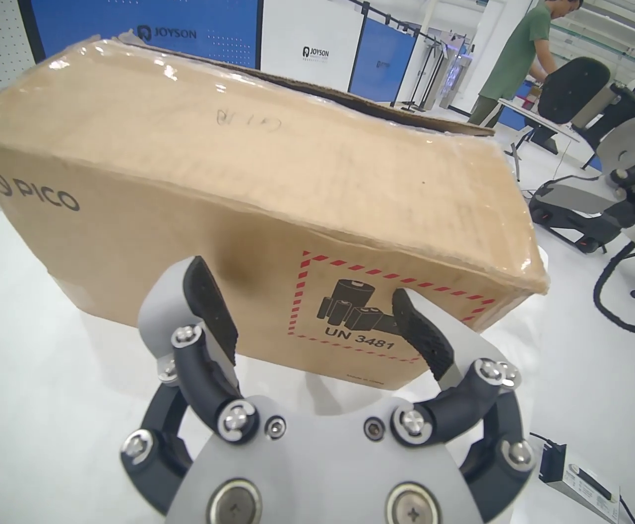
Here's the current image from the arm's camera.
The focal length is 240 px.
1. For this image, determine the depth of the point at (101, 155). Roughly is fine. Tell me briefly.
Depth: 0.1 m.
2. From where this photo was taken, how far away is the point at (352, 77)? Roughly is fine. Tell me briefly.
Close to 2.8 m.
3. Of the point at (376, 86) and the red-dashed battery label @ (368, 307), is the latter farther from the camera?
No.
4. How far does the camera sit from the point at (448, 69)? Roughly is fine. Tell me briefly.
Close to 3.8 m.
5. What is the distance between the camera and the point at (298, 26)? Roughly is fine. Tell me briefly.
I'd estimate 2.0 m.
